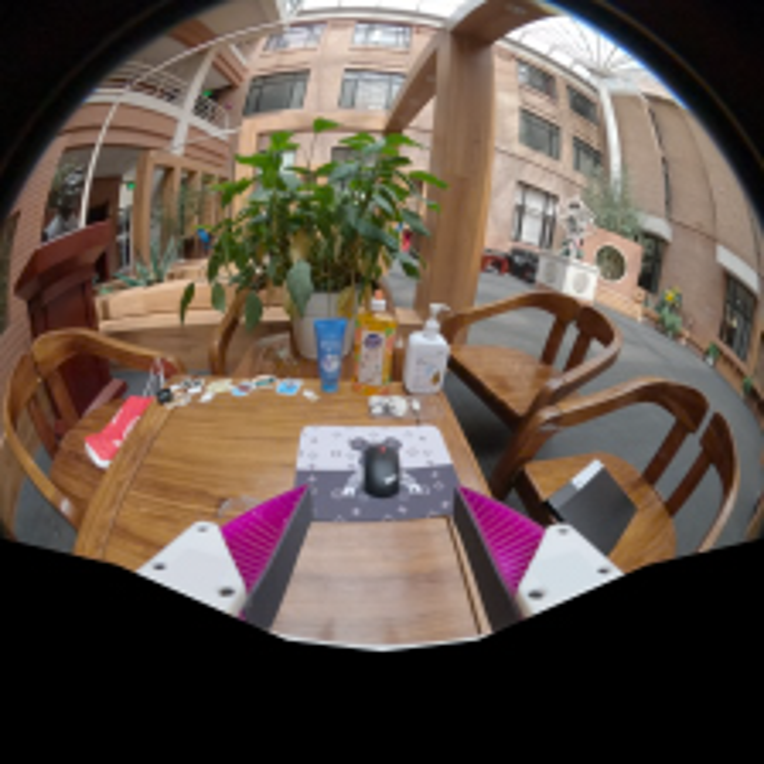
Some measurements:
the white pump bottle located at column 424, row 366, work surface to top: 13.6 cm.
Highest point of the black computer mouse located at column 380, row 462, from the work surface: 2.9 cm.
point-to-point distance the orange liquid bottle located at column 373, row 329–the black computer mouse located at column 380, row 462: 26.1 cm.
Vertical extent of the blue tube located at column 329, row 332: 15.1 cm.
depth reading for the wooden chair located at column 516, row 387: 107.9 cm.
